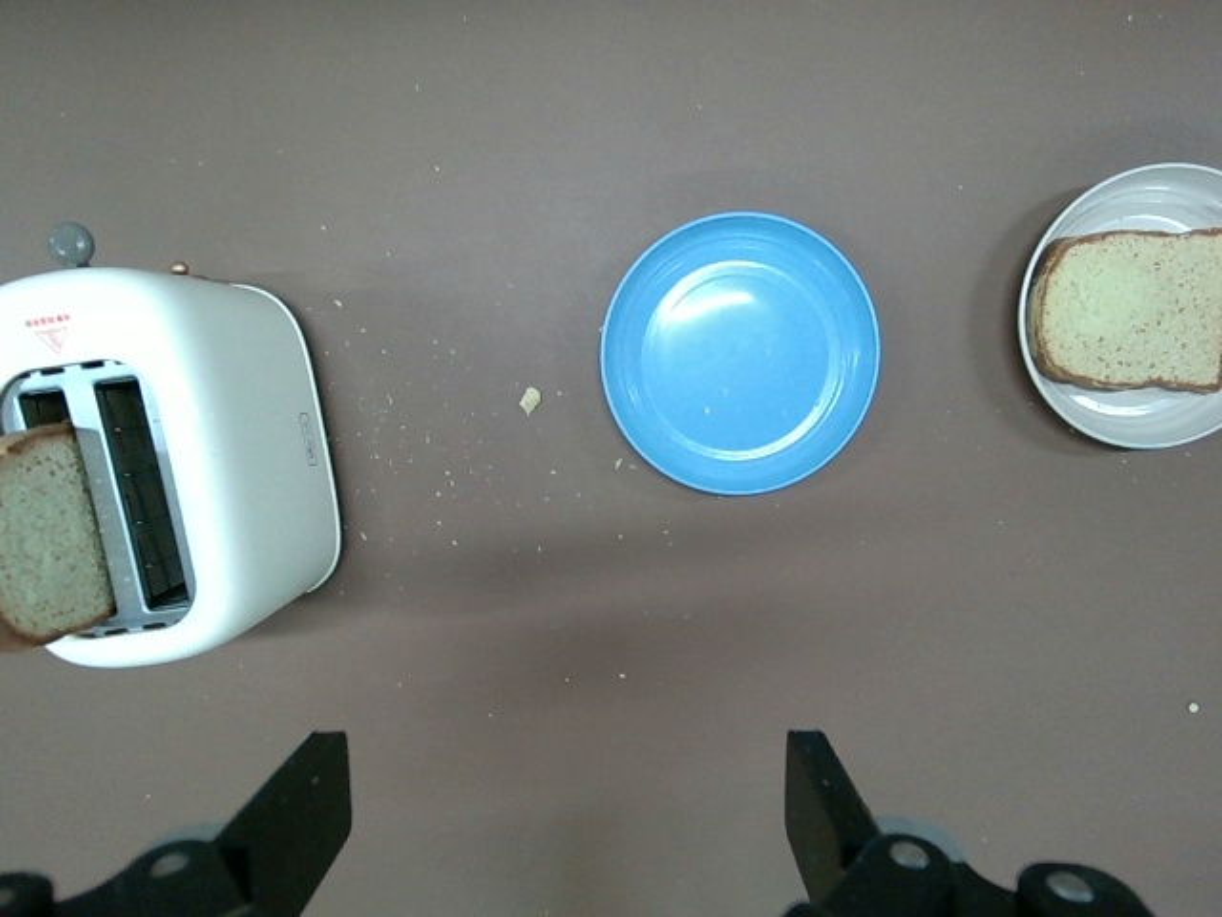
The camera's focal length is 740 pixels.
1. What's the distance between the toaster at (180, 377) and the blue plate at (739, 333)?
about 358 millimeters
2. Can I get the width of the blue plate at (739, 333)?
about 198 millimeters
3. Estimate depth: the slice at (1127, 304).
about 523 millimeters
